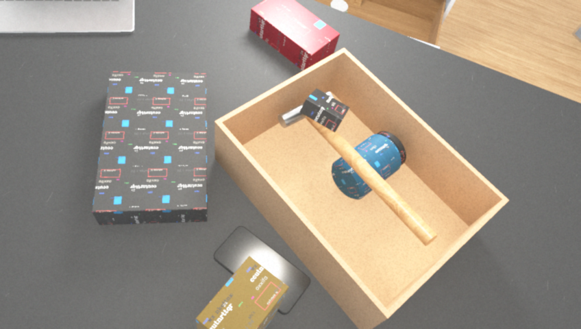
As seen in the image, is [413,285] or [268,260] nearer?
[413,285]

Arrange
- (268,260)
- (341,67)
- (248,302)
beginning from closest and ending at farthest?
(248,302), (268,260), (341,67)

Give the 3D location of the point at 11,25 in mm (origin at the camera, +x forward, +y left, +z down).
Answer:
(926, 562, -280)

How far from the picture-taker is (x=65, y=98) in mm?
872

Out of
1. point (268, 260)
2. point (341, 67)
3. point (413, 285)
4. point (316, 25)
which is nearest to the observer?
point (413, 285)

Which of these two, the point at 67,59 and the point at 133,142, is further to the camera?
the point at 67,59

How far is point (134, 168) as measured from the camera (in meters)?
0.760

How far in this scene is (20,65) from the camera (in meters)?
0.895

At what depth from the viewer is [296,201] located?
0.828 metres

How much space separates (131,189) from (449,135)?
2.087 feet

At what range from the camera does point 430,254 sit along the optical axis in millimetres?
813

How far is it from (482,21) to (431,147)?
5.471 ft

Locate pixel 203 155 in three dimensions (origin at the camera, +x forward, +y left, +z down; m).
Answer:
(0.790, 0.149, -0.015)

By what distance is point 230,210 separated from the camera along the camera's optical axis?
805 millimetres

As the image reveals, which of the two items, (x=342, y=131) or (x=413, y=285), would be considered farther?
(x=342, y=131)

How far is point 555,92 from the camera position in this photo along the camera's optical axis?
6.650ft

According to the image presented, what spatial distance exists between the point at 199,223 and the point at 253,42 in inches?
17.36

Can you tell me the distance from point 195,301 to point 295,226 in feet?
0.646

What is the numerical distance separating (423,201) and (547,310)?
27.6 centimetres

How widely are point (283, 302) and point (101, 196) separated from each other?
336 millimetres

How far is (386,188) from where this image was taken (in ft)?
2.423

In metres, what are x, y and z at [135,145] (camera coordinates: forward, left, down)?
(0.781, 0.265, -0.032)

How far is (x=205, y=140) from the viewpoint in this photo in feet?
2.646
